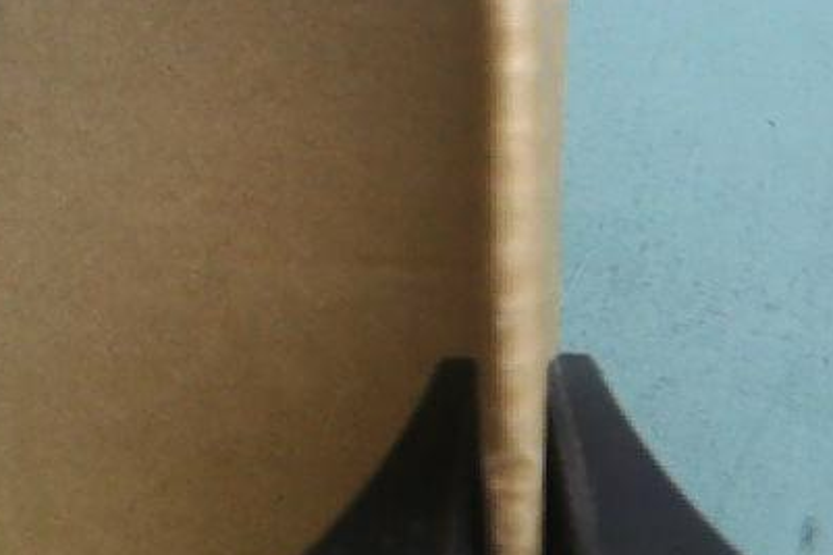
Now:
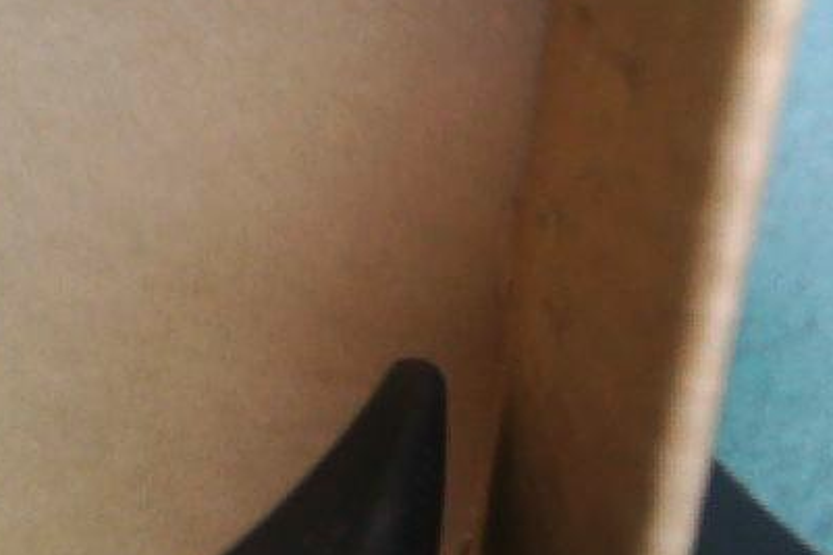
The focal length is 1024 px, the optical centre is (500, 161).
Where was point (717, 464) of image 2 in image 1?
on the gripper
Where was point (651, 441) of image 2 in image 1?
on the gripper
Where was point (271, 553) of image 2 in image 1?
on the gripper
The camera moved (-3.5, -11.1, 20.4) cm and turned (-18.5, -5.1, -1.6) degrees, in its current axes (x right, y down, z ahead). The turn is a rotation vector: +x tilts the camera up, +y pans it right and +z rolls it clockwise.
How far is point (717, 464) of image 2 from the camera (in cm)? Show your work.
Same point in image 1: it moves with the camera, so can't triangulate
Estimated depth ≈ 9.3 cm
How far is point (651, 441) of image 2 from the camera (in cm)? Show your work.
Same point in image 1: it moves with the camera, so can't triangulate
Estimated depth ≈ 6.7 cm
